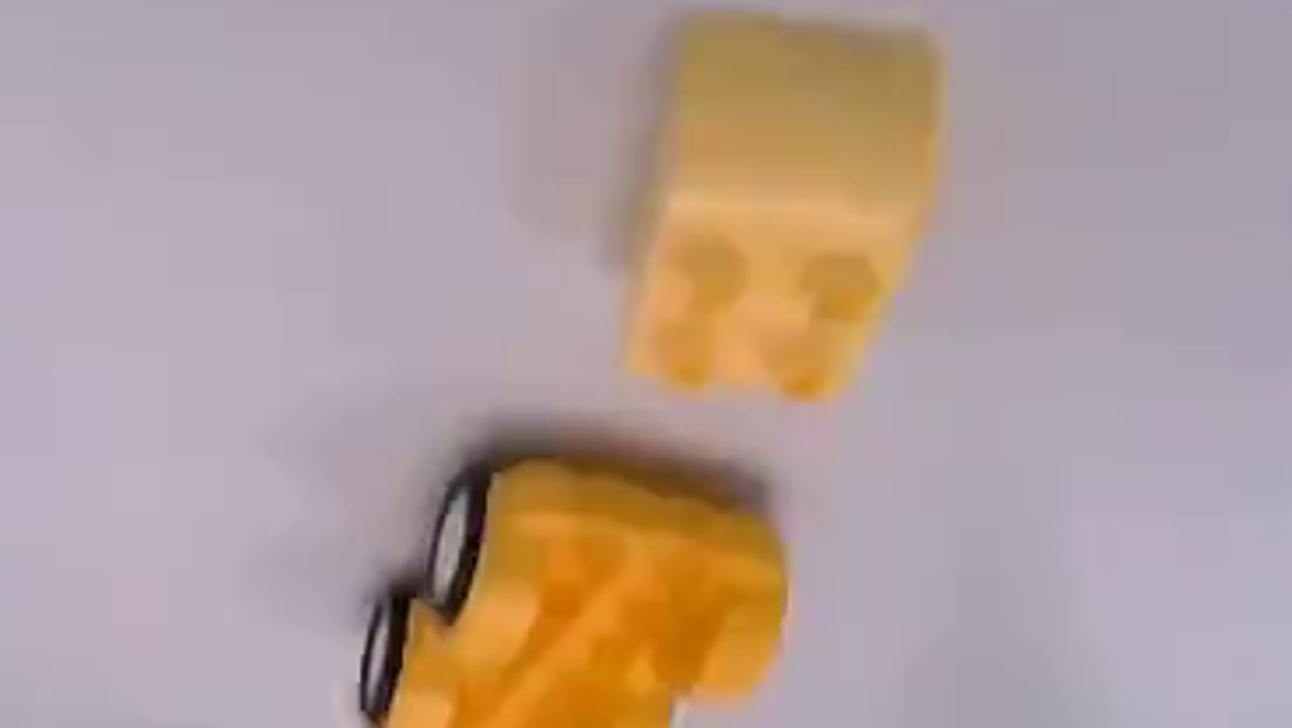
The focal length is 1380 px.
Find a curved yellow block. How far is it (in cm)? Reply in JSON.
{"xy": [793, 152], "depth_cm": 16.9}
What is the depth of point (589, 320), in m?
0.22
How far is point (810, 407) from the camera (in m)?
0.24
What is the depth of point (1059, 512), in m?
0.26
